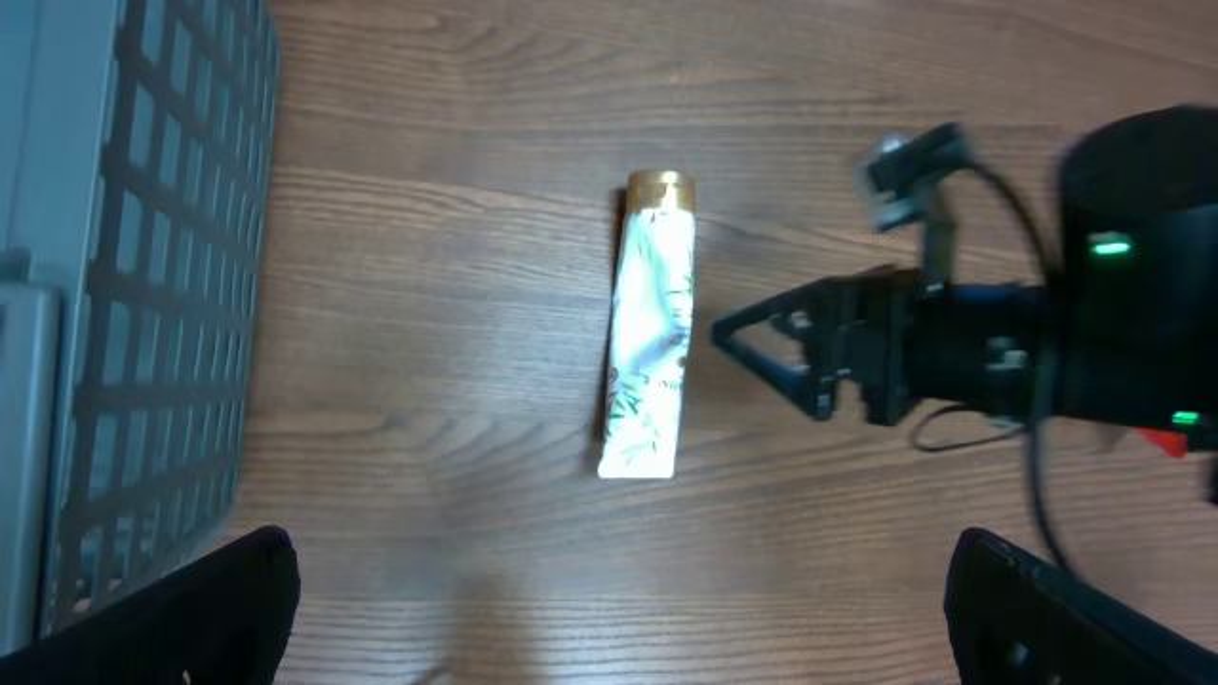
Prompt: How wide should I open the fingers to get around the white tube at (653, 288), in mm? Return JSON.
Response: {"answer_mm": 56}

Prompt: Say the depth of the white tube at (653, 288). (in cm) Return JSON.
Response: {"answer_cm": 41.9}

